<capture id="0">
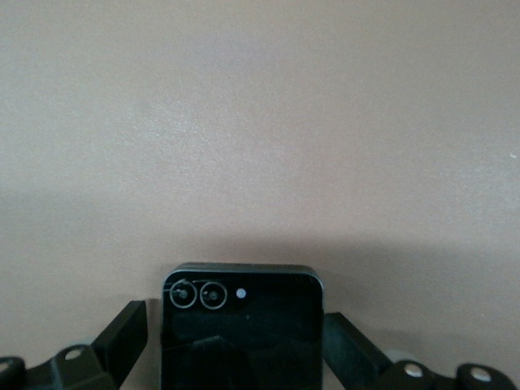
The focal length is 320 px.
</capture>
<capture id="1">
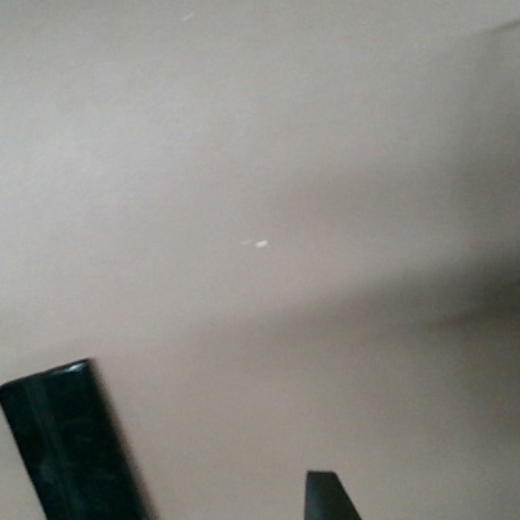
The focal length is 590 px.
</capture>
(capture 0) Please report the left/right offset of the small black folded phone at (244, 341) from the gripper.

0.3cm right.

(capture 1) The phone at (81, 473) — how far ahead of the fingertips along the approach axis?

Looks like 23.2cm.

